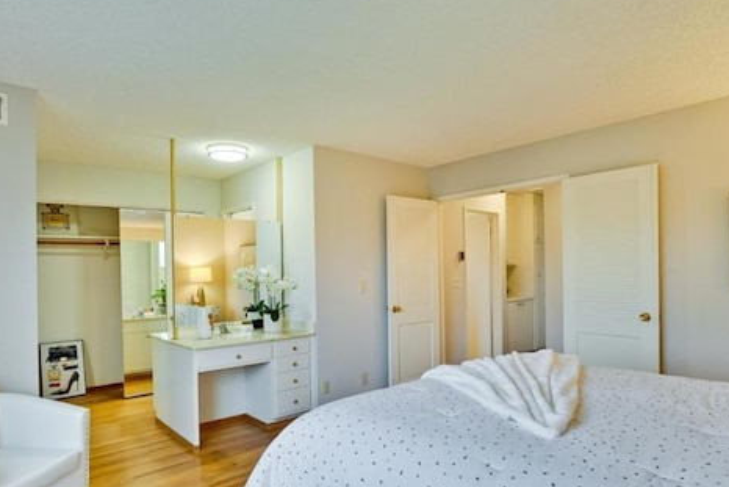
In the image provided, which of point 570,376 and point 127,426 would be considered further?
point 127,426

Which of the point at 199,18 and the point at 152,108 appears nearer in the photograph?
the point at 199,18

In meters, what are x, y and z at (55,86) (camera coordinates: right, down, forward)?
(-1.88, -0.94, 2.86)

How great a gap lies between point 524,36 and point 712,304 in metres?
2.32

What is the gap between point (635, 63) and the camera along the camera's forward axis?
261cm

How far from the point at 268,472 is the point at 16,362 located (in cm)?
199

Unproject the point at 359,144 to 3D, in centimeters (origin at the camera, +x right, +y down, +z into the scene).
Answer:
(-5, -88, 420)

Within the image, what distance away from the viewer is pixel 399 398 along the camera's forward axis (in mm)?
1888

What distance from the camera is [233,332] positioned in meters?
4.20

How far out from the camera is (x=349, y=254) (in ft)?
14.4

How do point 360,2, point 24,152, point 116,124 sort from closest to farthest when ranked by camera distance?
point 360,2 → point 24,152 → point 116,124

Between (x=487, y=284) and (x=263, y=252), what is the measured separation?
9.41 ft

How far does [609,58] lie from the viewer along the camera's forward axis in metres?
2.55

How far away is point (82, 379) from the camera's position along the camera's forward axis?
4.91 metres

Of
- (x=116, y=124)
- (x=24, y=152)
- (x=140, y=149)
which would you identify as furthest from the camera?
(x=140, y=149)

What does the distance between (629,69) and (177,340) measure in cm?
374

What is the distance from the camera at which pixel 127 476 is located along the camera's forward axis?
290 cm

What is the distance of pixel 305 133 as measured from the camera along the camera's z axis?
3.85 metres

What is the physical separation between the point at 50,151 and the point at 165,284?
1612 millimetres

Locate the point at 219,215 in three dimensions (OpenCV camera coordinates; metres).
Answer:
(-1.74, -0.32, 5.53)

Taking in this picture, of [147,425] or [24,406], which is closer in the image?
[24,406]

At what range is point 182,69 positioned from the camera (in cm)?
265

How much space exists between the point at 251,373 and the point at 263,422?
0.46 m
